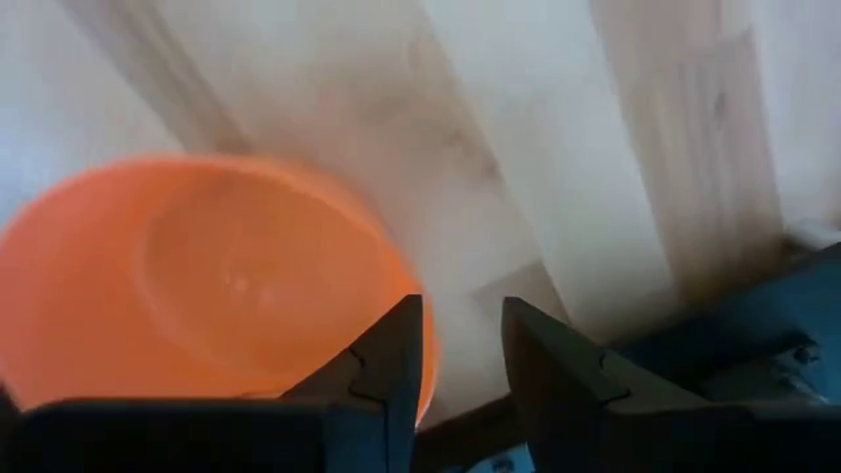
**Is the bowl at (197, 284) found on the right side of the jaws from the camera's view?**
nope

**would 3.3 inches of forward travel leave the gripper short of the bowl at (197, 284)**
nope

